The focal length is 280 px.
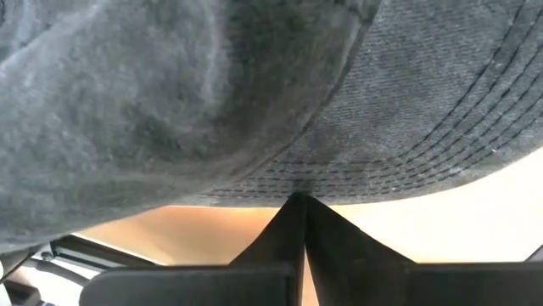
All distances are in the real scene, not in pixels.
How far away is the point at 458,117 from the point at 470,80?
0.046ft

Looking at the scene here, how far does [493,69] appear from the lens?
0.092 metres

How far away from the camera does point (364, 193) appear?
0.380ft

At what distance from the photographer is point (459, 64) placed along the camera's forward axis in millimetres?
91

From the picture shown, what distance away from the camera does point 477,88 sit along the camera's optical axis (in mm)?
96

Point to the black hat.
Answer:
[254,93]

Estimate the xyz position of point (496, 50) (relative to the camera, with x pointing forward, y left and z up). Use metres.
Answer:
(0.089, -0.073, 0.034)

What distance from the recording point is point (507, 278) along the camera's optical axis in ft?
0.113

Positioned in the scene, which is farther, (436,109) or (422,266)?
(436,109)

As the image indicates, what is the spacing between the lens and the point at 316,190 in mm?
114

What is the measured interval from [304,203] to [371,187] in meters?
0.036

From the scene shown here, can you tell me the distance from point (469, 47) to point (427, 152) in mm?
39

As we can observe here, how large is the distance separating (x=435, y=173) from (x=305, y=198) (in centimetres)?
5.7

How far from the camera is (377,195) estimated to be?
0.384ft

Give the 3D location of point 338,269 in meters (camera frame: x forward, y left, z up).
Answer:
(0.064, -0.015, -0.026)

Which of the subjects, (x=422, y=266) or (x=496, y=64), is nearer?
(x=422, y=266)

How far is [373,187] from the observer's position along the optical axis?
115 mm

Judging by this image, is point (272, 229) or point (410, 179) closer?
point (272, 229)
